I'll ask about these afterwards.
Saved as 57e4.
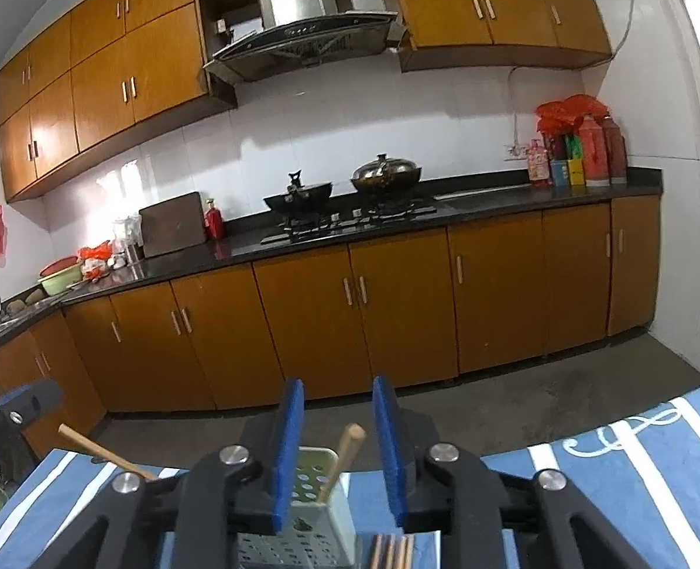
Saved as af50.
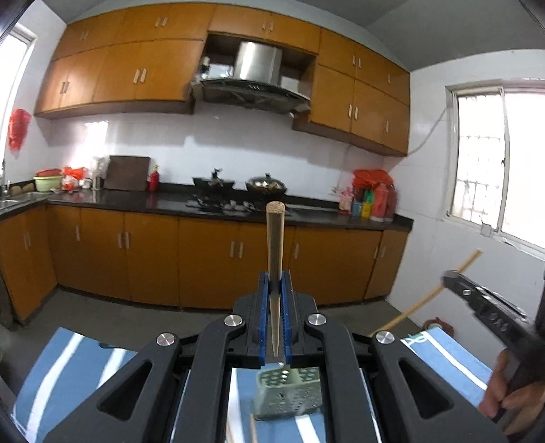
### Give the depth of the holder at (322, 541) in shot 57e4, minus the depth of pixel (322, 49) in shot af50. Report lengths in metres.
-1.13 m

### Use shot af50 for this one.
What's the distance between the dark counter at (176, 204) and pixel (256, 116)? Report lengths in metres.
1.02 m

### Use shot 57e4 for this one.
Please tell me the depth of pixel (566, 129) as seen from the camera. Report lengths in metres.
1.49 m

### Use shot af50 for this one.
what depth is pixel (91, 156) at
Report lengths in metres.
1.36 m

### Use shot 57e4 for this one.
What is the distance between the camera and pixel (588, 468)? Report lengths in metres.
0.32 m

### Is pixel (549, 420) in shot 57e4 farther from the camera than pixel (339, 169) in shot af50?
No

